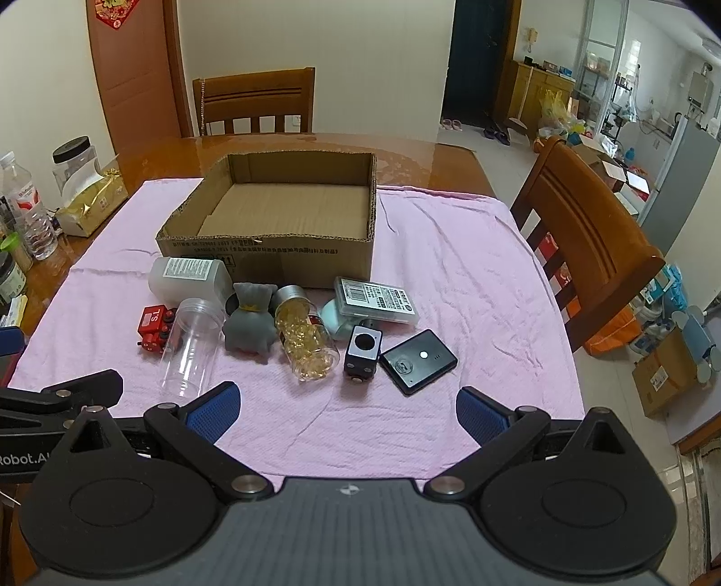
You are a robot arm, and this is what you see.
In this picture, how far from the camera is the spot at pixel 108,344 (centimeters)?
32.8 centimetres.
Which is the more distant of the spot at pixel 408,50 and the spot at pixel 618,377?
The spot at pixel 408,50.
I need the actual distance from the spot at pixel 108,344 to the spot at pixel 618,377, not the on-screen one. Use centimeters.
174.6 centimetres.
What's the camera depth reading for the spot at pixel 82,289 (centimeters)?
38.4 centimetres.
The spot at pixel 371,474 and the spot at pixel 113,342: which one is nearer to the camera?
The spot at pixel 371,474.
